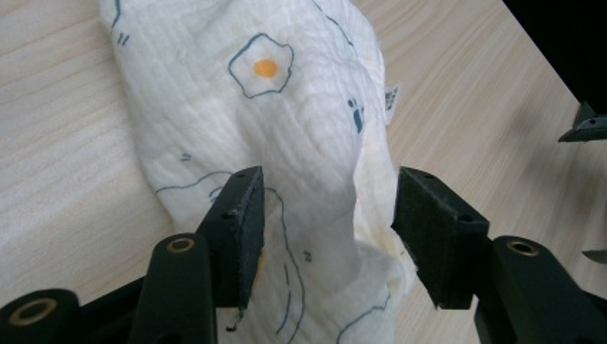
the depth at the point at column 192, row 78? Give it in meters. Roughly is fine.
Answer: about 0.10 meters
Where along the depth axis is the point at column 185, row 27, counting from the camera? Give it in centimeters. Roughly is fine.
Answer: about 10 centimeters
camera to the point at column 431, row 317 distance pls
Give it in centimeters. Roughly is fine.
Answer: about 17 centimeters
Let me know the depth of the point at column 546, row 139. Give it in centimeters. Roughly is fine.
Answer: about 27 centimeters
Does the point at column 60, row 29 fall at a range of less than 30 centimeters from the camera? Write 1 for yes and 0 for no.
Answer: 1
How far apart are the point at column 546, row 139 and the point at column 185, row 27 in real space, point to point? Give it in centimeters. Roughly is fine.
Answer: about 30 centimeters
